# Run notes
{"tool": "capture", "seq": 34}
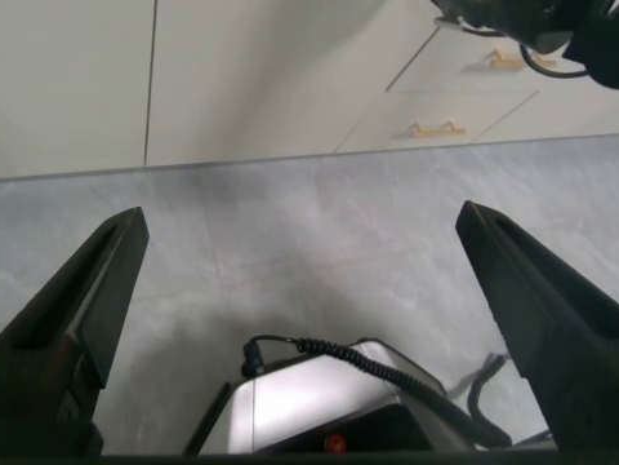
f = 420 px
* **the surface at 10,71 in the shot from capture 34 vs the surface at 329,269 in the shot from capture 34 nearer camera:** surface at 10,71 in the shot from capture 34
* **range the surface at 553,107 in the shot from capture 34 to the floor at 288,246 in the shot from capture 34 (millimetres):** 727
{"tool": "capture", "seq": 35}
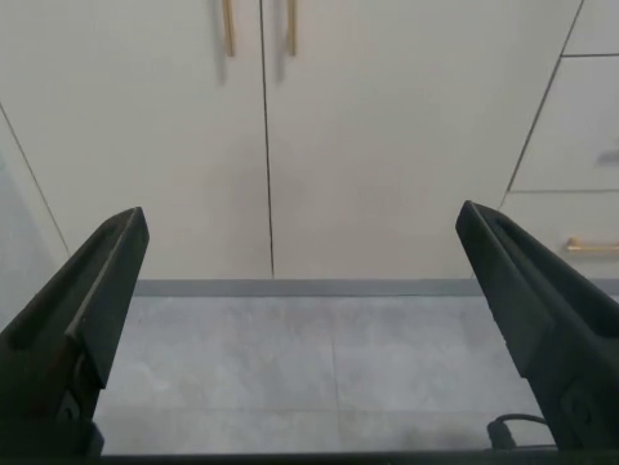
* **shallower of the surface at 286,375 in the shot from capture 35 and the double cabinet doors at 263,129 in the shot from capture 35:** double cabinet doors at 263,129 in the shot from capture 35
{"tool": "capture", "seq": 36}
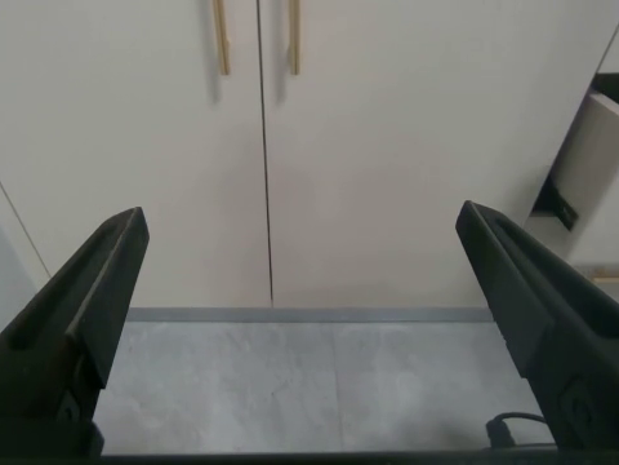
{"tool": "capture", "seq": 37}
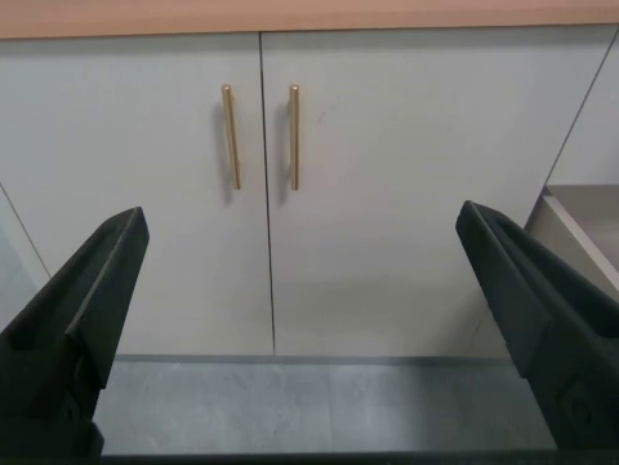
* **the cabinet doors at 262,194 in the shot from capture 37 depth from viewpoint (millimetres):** 611
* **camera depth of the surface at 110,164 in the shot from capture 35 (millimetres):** 652
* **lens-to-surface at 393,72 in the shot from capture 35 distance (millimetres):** 590
